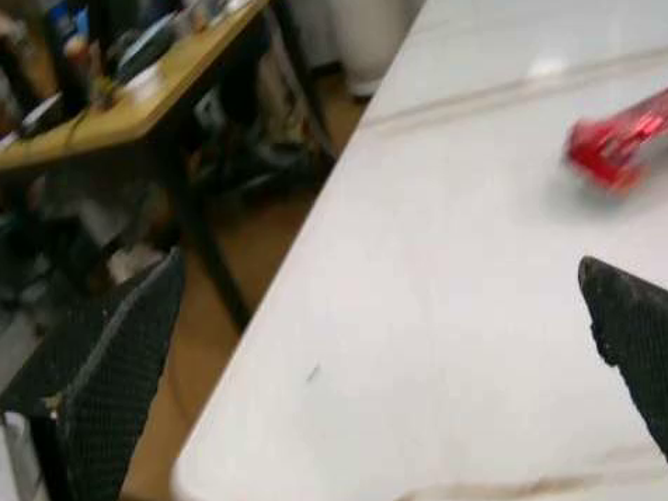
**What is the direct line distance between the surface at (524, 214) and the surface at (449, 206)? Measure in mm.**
68

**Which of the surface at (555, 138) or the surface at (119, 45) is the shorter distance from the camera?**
surface at (555, 138)

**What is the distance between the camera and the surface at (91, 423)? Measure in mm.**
76

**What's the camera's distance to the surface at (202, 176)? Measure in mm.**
2300

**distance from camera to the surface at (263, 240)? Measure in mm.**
2055

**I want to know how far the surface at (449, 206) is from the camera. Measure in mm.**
426

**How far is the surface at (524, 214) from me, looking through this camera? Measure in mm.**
384

